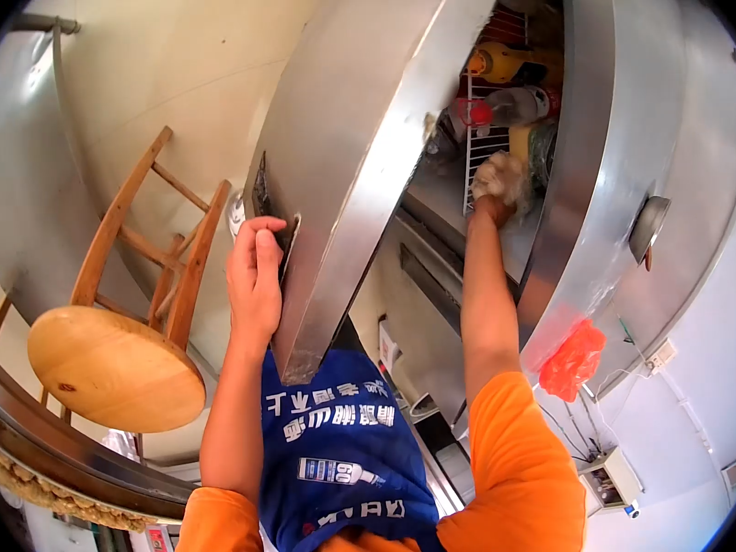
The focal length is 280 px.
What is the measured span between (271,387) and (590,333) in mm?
897

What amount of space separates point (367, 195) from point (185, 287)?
35.7cm

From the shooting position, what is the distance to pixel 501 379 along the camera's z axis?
12.09 inches

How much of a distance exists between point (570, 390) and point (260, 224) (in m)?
0.95

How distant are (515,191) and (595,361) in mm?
620

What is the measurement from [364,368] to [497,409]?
414 millimetres

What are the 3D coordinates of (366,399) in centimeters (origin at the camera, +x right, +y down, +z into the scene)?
(-0.2, 25.8, 55.1)

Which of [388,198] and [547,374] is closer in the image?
[388,198]

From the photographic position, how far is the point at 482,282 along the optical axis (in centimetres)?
42.1

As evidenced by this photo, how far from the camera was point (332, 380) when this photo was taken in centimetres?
58.1

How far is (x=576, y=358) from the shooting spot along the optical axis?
67.4 centimetres

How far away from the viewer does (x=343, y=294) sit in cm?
25.5

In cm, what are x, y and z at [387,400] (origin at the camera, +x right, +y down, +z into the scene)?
(4.5, 27.6, 58.3)

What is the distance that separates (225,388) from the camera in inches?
11.41

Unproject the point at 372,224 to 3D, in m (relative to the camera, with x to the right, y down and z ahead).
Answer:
(0.004, -0.040, 0.219)

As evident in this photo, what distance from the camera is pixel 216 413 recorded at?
28.8 cm

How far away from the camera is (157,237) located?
721 mm

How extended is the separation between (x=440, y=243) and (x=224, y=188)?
620 millimetres

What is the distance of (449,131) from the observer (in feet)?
2.12
